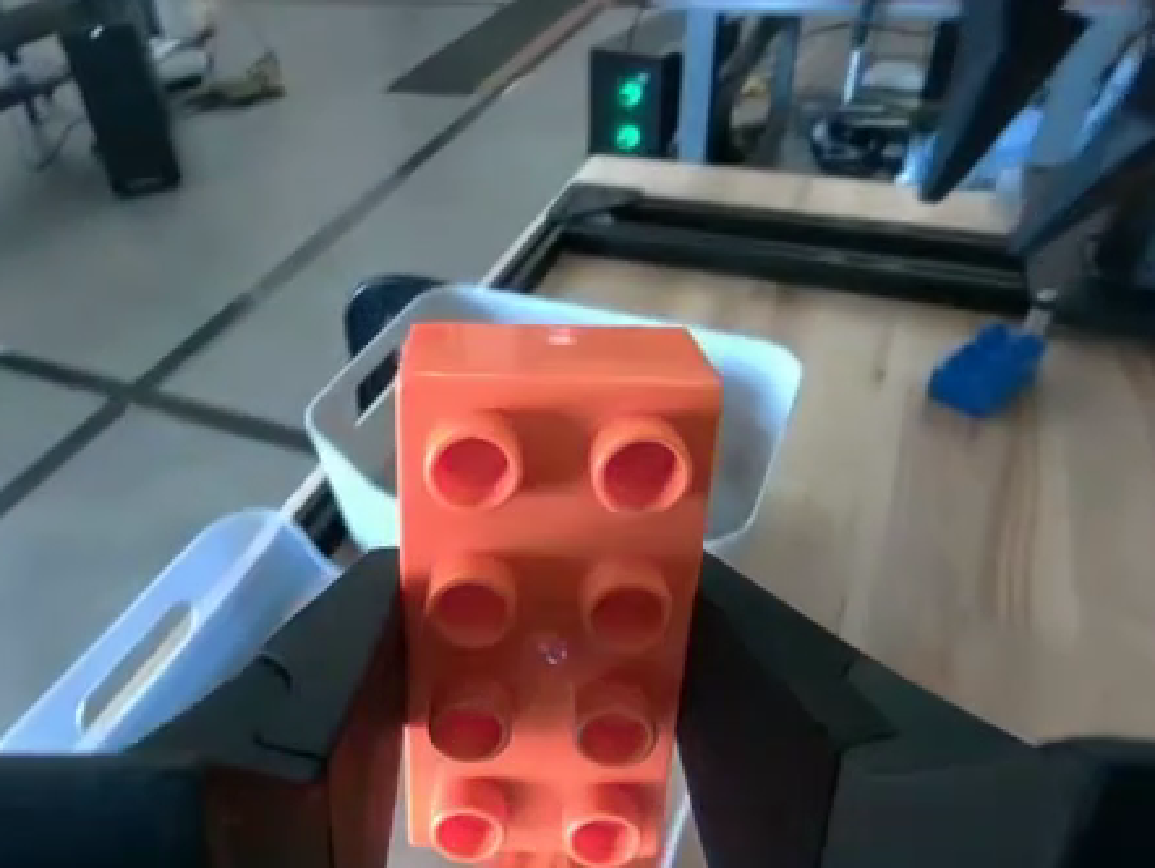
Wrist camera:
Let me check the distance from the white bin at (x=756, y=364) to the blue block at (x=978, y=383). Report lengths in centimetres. 15.9
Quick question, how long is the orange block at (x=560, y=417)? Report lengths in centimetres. 6.2
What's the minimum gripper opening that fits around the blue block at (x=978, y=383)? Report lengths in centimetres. 4.0
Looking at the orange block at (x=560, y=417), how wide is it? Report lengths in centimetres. 3.0
